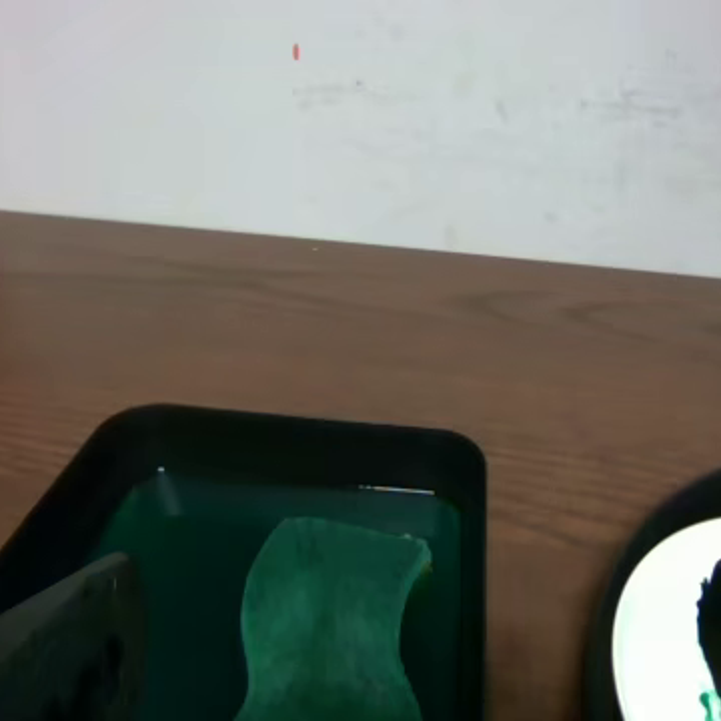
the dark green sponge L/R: Left
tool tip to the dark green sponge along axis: 124 millimetres
